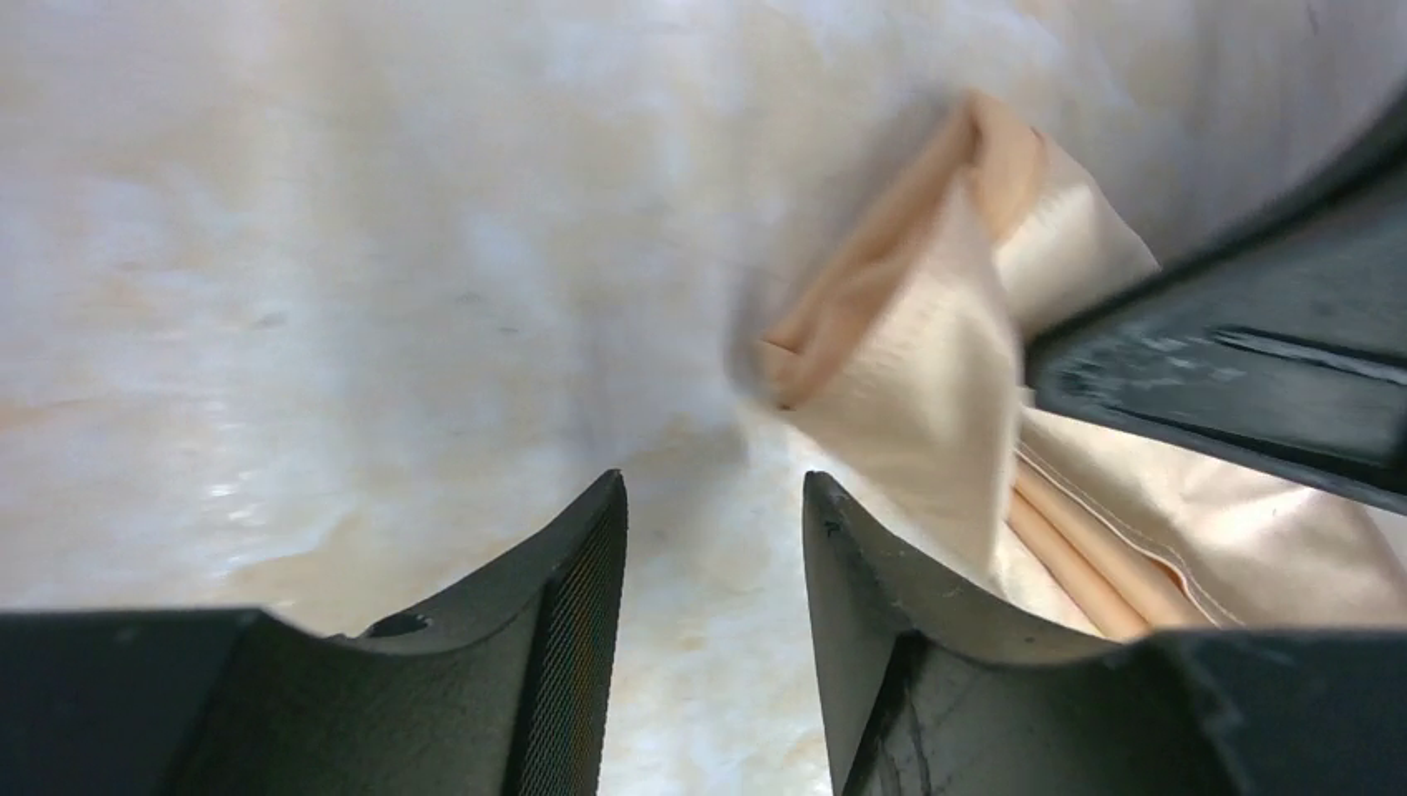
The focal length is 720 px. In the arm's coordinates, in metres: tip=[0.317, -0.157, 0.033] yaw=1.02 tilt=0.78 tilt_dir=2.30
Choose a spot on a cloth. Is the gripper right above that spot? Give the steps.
Cloth: at (1180, 539)
Going straight down, the gripper lands at: (694, 472)
Error right in the image: about 0.128 m
Error up in the image: about -0.023 m
Image right, in the arm's axes = (cos(yaw), sin(yaw)) = (cos(1.02), sin(1.02)) = (0.523, 0.852)
Image up, in the arm's axes = (-sin(yaw), cos(yaw)) = (-0.852, 0.523)
Move = error right * image right + error up * image up = 0.128 * (0.523, 0.852) + (-0.023) * (-0.852, 0.523) = (0.087, 0.097) m
Target = tip + move = (0.317, -0.157) + (0.087, 0.097) = (0.404, -0.060) m
Distance to move = sqrt(0.087^2 + 0.097^2) = 0.130 m
Lined up (within 0.02 m)? 0.130 >= 0.02, so no
